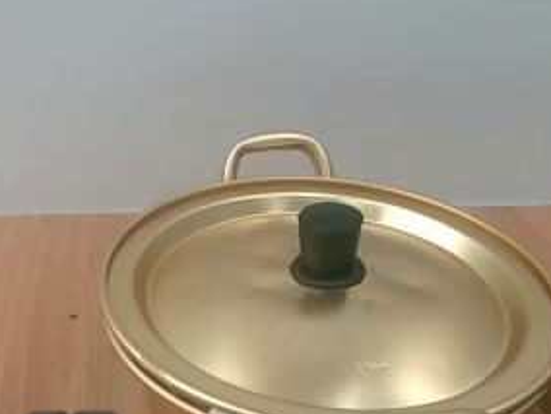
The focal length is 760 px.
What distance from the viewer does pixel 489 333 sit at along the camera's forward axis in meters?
0.278

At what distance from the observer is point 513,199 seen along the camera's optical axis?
1.750ft

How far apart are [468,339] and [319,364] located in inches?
2.26

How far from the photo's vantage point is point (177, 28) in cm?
44.6

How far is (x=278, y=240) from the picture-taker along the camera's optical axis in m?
0.319

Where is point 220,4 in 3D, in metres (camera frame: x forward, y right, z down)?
(0.444, -0.033, -0.115)

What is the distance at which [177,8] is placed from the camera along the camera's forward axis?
17.35 inches

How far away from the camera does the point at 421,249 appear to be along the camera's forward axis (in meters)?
0.326

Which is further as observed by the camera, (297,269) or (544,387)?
(297,269)

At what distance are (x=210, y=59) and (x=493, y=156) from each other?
19.5cm

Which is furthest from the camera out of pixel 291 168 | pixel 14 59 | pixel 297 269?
pixel 291 168

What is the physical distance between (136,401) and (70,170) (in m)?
0.195

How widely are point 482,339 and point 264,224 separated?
0.107 m

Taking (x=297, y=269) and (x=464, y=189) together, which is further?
(x=464, y=189)

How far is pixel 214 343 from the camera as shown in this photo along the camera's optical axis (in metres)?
0.258

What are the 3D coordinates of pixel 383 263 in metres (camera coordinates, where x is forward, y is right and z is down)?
(0.305, 0.041, 0.023)

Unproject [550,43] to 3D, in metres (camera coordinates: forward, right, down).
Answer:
(0.487, 0.160, -0.096)

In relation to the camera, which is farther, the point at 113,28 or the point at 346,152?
the point at 346,152

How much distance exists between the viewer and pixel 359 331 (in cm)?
26.5

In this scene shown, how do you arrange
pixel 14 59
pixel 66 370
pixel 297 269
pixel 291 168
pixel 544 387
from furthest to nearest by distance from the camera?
pixel 291 168, pixel 14 59, pixel 66 370, pixel 297 269, pixel 544 387

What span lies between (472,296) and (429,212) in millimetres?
59

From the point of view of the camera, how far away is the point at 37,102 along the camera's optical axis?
0.452 m

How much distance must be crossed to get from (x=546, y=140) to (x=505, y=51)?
70 mm
